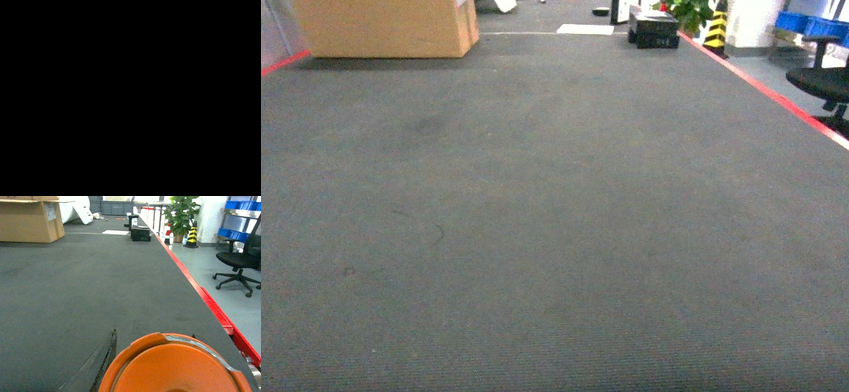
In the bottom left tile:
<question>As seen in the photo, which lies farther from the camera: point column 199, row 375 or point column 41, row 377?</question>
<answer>point column 41, row 377</answer>
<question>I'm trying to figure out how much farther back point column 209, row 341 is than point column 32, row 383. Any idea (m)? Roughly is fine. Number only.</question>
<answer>0.10</answer>
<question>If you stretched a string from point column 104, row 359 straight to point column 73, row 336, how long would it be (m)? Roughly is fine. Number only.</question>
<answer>0.36</answer>
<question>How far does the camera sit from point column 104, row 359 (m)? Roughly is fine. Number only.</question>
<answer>0.07</answer>
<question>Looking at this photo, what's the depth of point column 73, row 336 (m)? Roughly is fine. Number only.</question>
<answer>0.41</answer>
